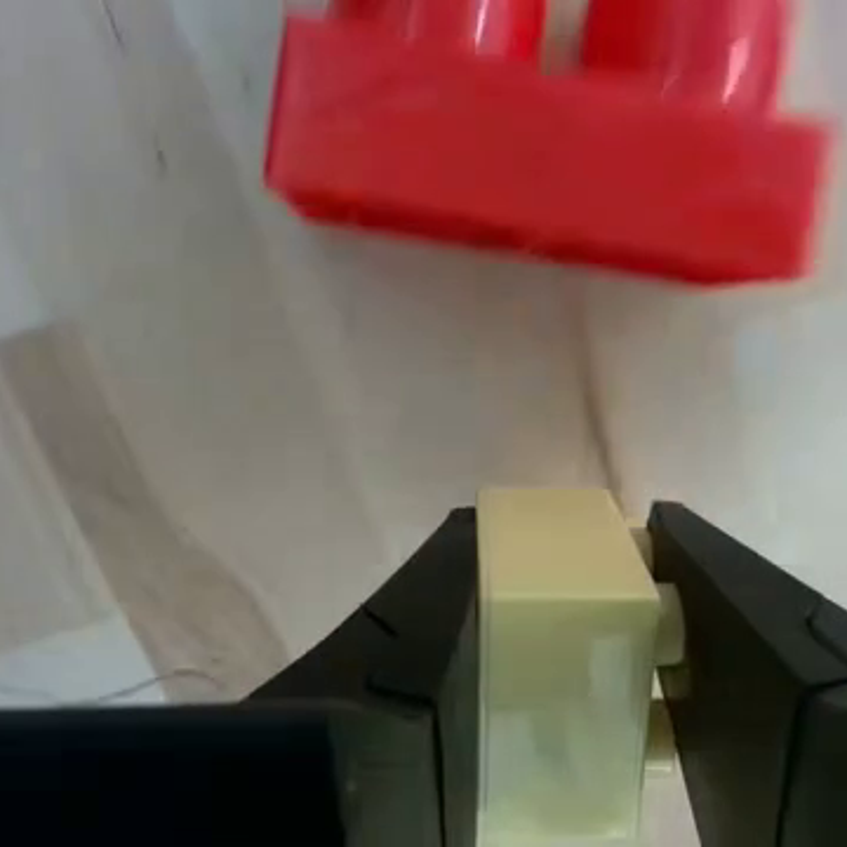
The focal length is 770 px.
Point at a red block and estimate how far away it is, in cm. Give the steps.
Position in the image: (549, 137)
Opposite edges: (269, 142), (829, 142)
Size in the image = 829 - 269 = 560 px
Real size: about 6.1 cm
Distance = focal length * real size / size in the image = 770 * 6.1 / 560 = 8.4 cm
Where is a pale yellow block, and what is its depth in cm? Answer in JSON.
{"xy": [556, 650], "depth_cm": 8.0}
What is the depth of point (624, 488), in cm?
12.6
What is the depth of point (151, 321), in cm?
11.2
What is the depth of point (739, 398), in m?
0.124
